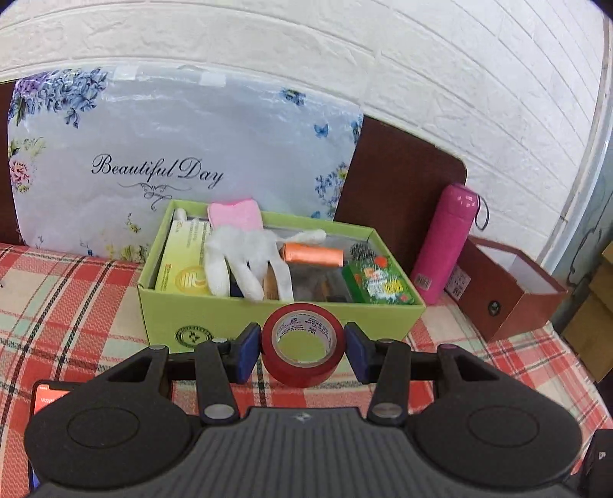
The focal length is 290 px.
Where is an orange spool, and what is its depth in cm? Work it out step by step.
Location: (314, 255)
Edge pixels: (280, 251), (344, 258)
Span in pixels = √((344 - 280)² + (258 - 251)²) = 64 px
Actual span ≈ 7.1 cm
Depth = focal length · actual span / span in pixels = 290 · 7.1 / 64 = 32.2 cm
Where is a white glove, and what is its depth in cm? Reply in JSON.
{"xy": [245, 261], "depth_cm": 25.1}
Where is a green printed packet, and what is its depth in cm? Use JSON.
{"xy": [377, 282], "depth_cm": 29.6}
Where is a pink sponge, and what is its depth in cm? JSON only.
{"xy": [236, 215], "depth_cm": 31.9}
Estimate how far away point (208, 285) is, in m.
0.223
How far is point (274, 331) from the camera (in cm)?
13.9
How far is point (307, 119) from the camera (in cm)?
30.8
